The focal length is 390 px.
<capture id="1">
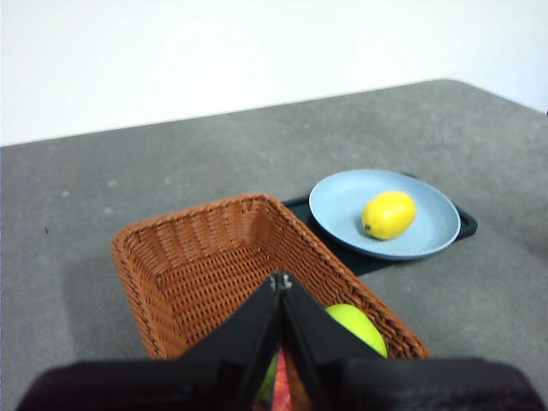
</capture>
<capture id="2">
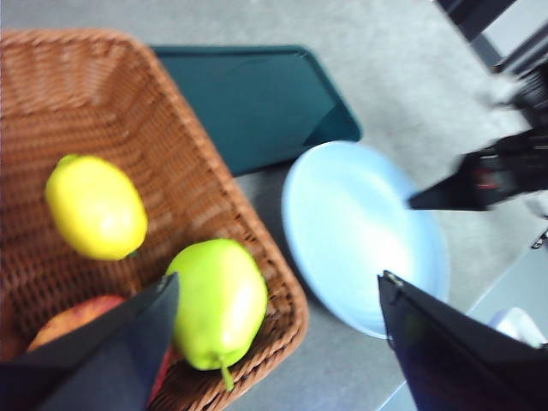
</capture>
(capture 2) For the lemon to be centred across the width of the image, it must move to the right.
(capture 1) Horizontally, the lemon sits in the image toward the right.
